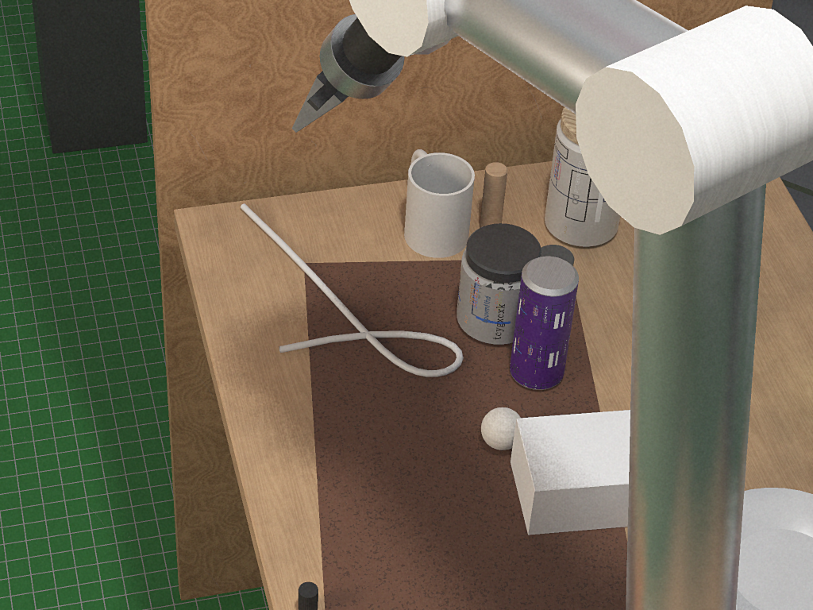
The distance from the camera to the mug near [438, 204] is 1.88 metres.
The depth of the cap near [308, 596] is 1.58 metres.
Seen from the camera, point [773, 511] lies at a depth of 1.70 metres.
Between the cap near [308, 596] and the jar near [493, 280], the distance is 0.38 metres.
From the viewpoint of this photo, the ball near [499, 428] is 1.72 metres away.
The depth of the jar near [493, 280] is 1.78 metres.
